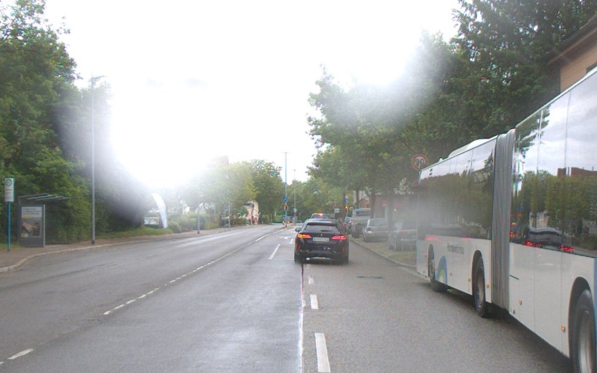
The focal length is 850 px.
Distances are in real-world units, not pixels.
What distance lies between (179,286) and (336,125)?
28.0 m

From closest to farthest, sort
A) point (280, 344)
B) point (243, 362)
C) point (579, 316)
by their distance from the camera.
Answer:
point (579, 316), point (243, 362), point (280, 344)

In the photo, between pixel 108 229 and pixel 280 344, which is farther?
pixel 108 229

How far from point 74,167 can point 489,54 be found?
108ft

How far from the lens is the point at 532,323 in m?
9.76

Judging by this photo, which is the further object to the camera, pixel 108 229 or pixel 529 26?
pixel 108 229

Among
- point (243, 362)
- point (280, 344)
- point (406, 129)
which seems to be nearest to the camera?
point (243, 362)

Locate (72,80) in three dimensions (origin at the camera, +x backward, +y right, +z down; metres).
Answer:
(-61.26, -16.06, -7.19)

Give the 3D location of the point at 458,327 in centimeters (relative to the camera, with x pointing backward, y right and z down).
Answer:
(-1178, 223, 187)

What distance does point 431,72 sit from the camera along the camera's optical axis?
30437 millimetres

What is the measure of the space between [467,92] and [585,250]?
2159 cm

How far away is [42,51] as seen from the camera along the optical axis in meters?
41.5

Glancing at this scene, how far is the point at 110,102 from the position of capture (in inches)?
2428

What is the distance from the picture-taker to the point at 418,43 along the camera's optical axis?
34.2 metres

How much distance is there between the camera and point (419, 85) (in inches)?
1270

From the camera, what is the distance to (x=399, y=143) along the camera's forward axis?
3661 cm

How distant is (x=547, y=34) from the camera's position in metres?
28.3

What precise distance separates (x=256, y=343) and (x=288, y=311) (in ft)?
11.7

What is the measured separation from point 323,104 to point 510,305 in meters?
35.0

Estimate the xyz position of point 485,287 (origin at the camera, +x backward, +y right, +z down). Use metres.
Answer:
(-13.90, 3.06, 1.57)

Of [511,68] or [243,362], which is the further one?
[511,68]

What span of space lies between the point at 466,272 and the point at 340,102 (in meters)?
31.6

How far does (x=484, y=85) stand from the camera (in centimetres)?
2876
